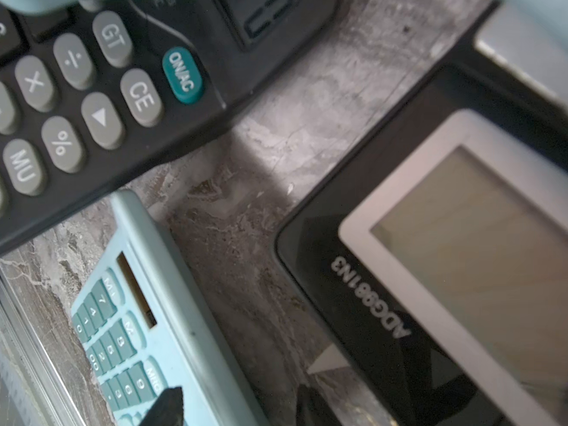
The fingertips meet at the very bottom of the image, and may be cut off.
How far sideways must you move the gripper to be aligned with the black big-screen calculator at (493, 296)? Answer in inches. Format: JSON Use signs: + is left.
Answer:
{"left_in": -1.8}
